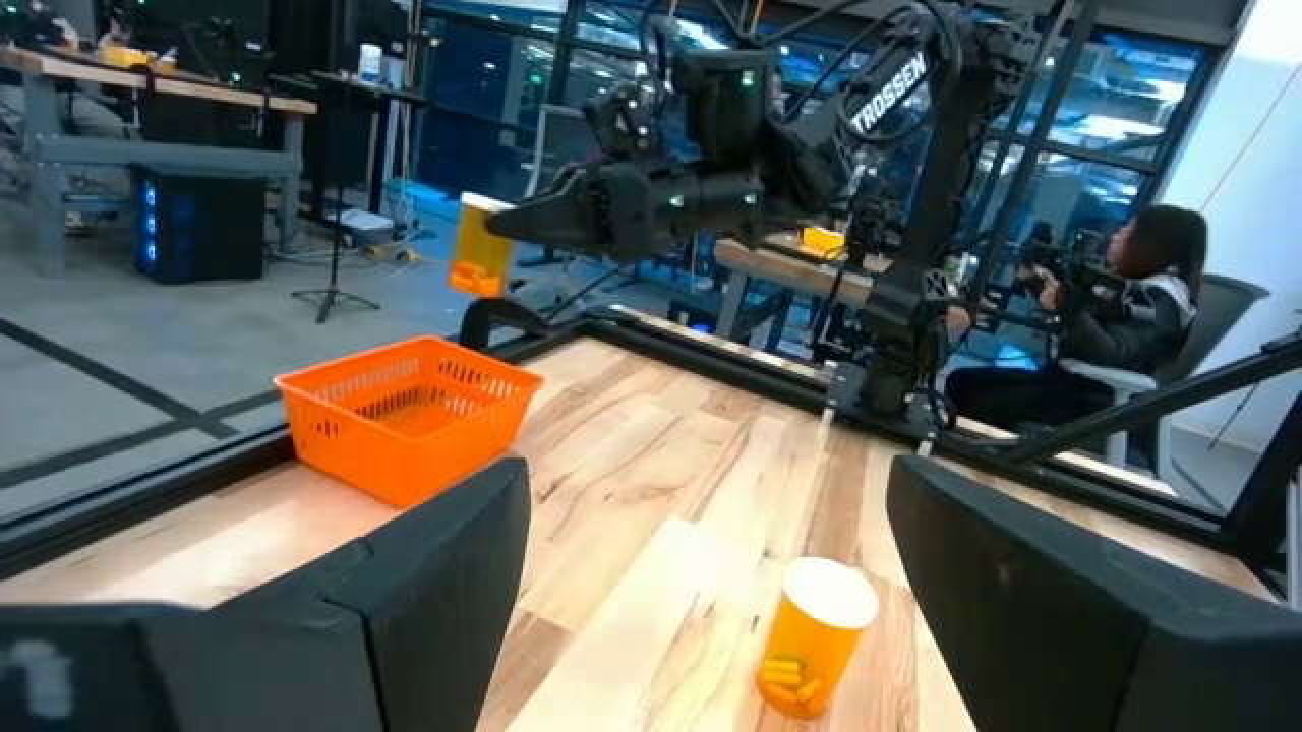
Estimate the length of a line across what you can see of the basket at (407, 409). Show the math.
Actual size ≈ 16.1 cm
Edges: (295, 455), (539, 385)
Size in the image = √((539 - 295)² + (455 - 385)²) = 254 px
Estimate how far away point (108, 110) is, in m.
2.719
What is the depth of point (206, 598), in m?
0.301
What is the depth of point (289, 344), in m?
2.497
